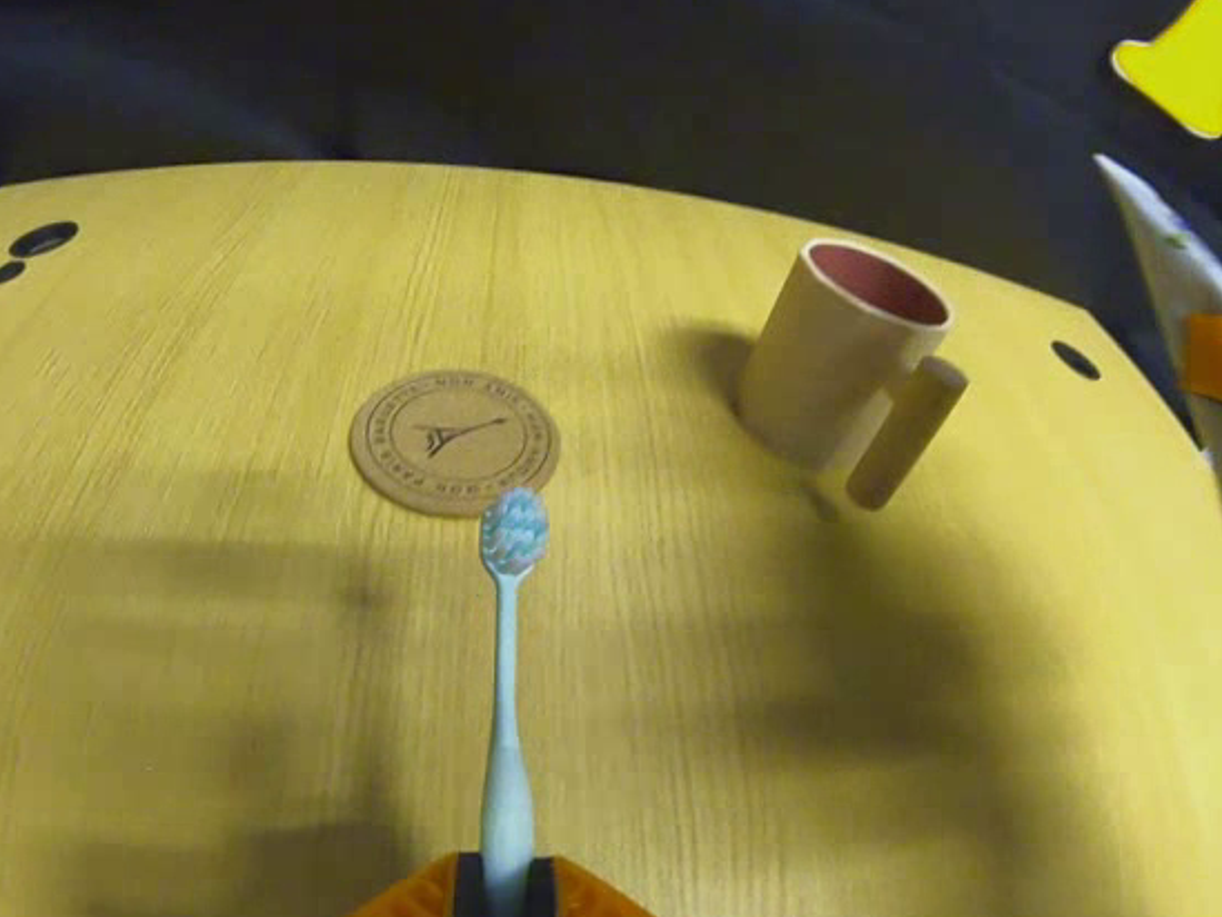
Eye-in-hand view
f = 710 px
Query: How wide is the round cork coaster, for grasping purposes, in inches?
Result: 3.6
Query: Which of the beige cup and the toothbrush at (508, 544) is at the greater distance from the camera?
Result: beige cup
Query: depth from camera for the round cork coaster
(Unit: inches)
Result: 12.1
